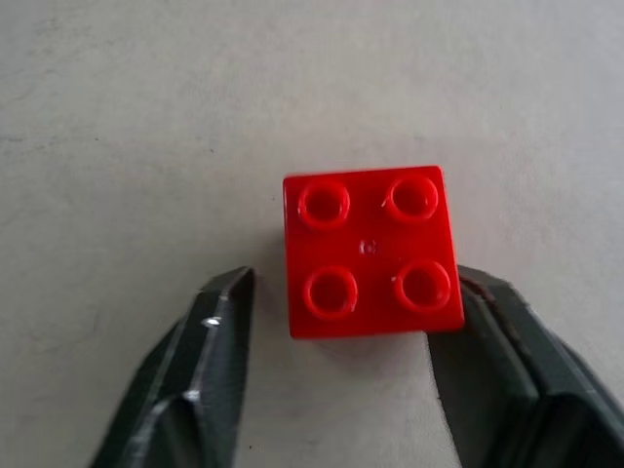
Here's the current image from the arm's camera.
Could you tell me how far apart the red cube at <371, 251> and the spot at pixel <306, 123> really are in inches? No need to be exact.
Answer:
~2 inches
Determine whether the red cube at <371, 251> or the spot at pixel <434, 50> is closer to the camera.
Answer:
the red cube at <371, 251>
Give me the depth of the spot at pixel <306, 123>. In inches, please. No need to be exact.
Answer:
~5 inches
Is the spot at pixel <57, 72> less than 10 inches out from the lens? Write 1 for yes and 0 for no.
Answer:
1
